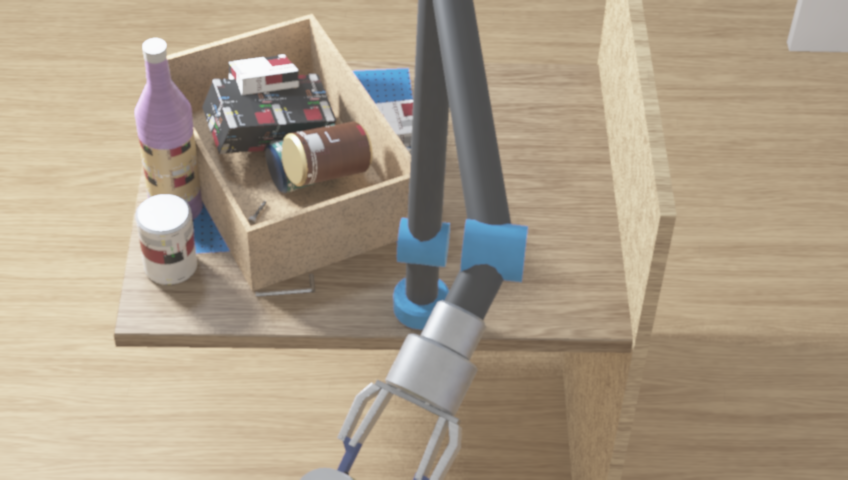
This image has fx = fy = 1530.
Now determine: the hex key at pixel [290, 290] or pixel [555, 358], which is farther from the camera? Return JSON. -> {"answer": "pixel [555, 358]"}
Now determine: pixel [79, 171] or the can at pixel [326, 153], which is farther from the camera? Return JSON. -> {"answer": "pixel [79, 171]"}
Now determine: pixel [778, 273] or the box at pixel [264, 114], which is farther from the camera? Return JSON. -> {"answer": "pixel [778, 273]"}
Now determine: pixel [343, 250] or pixel [1, 99], which is farther from the camera? Return JSON. -> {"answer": "pixel [1, 99]"}
Taking 5 m as the threshold, is pixel [251, 200] beyond it from the camera? Return JSON. -> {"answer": false}
For this image, determine the depth of pixel [405, 131]. I need it in meters. Return JSON. -> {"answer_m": 2.29}
